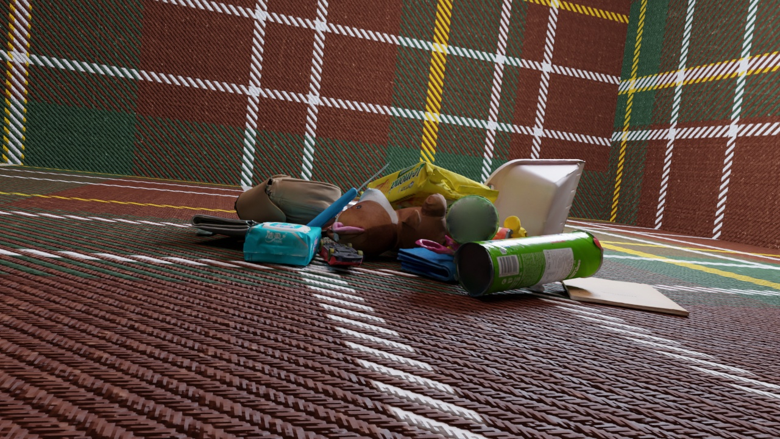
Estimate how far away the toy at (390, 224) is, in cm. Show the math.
Edge pixels: (323, 228), (446, 228)
Real size across the view ≈ 20.2 cm
Size in the image = 446 - 323 = 123 px
Focal length ≈ 560 px
Distance = focal length · real size / size in the image = 560 · 20.2 / 123 = 92.0 cm
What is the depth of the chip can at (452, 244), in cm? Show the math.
Edge pixels: (419, 246), (519, 221)
Real size across the view ≈ 18.7 cm
Size in the image = √((519 - 419)² + (246 - 221)²) = 103 px
Distance = focal length · real size / size in the image = 560 · 18.7 / 103 = 101.7 cm
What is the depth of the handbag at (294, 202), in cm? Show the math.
Edge pixels: (237, 197), (335, 201)
Real size across the view ≈ 17.4 cm
Size in the image = √((335 - 237)² + (201 - 197)²) = 98 px
Distance = focal length · real size / size in the image = 560 · 17.4 / 98 = 99.4 cm
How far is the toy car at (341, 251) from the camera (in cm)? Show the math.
Edge pixels: (319, 247), (361, 263)
Real size across the view ≈ 6.4 cm
Size in the image = √((361 - 319)² + (263 - 247)²) = 45 px
Distance = focal length · real size / size in the image = 560 · 6.4 / 45 = 79.6 cm
